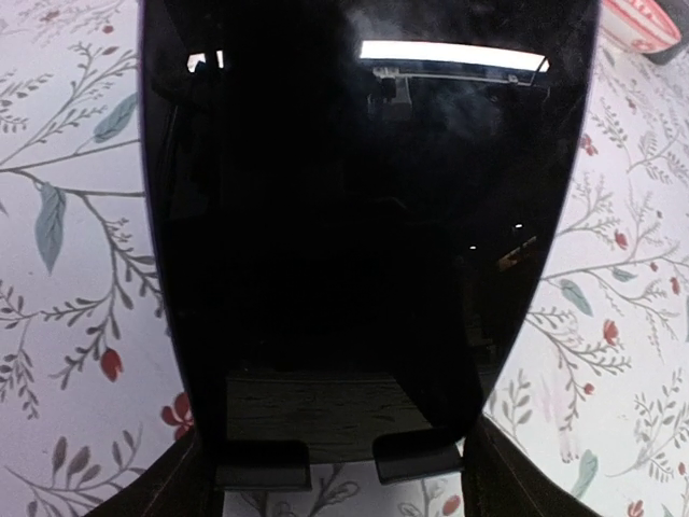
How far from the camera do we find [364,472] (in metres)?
0.101

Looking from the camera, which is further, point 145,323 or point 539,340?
point 539,340

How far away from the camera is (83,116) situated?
0.129 m

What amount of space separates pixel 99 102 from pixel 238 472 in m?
0.159

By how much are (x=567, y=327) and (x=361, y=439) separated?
10.4 centimetres

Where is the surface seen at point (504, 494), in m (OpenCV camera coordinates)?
(0.036, 0.053, 0.063)

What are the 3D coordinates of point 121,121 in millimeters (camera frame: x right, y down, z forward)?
(-94, -57, 131)

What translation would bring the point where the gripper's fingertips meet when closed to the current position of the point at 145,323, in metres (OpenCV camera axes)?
(-0.064, -0.029, 0.012)

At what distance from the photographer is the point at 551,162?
0.052 metres

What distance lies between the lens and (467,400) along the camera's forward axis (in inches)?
3.08

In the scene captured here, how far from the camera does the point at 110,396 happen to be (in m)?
0.096

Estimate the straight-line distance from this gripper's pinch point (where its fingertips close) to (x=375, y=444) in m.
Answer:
0.016

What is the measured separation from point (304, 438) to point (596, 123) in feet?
0.788

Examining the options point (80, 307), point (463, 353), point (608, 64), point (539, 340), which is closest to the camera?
point (463, 353)

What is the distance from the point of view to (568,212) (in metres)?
0.152

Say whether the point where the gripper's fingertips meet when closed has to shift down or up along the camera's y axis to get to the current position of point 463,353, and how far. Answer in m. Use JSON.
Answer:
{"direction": "up", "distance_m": 0.032}

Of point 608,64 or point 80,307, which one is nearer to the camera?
point 80,307

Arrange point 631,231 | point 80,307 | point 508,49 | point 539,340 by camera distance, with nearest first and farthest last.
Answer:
point 508,49
point 80,307
point 539,340
point 631,231

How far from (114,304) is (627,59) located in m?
0.429

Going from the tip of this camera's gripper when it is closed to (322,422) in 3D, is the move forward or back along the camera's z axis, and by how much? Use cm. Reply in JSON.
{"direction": "back", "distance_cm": 1.9}

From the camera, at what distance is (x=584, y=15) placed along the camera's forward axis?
41 mm

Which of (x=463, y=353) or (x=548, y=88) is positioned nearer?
(x=548, y=88)

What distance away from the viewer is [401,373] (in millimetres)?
69

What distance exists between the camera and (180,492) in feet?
0.207

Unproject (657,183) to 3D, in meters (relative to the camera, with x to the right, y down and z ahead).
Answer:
(0.213, -0.047, 0.181)

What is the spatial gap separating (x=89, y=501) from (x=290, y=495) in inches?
2.67

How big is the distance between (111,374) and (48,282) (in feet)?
0.140
